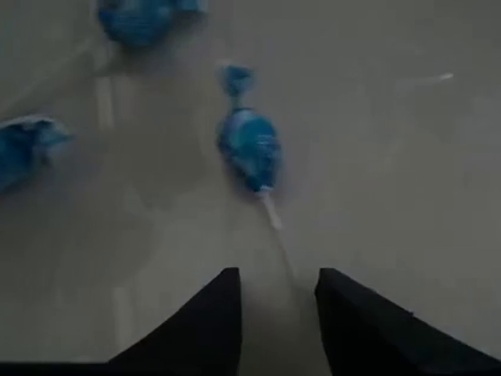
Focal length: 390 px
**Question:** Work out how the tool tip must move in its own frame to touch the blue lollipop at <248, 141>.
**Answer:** Left: 1.0 centimeters, up: 3.7 centimeters, forward: 1.3 centimeters.

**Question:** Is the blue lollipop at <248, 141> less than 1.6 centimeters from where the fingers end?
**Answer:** No.

